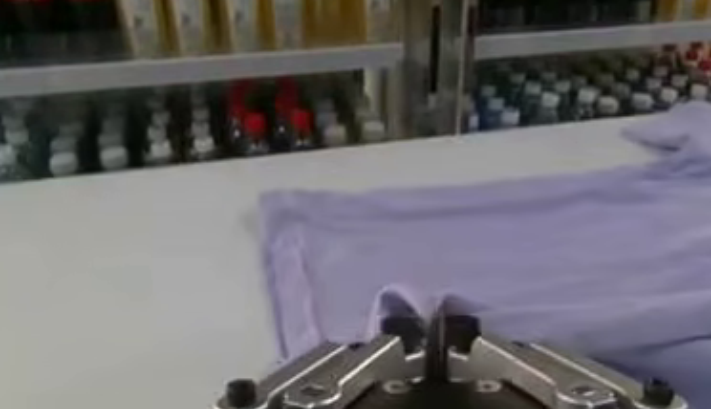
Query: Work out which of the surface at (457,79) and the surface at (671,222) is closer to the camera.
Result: the surface at (671,222)
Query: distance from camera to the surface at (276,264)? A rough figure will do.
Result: ~379 mm
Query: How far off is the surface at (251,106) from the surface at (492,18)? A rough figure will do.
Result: ~451 mm
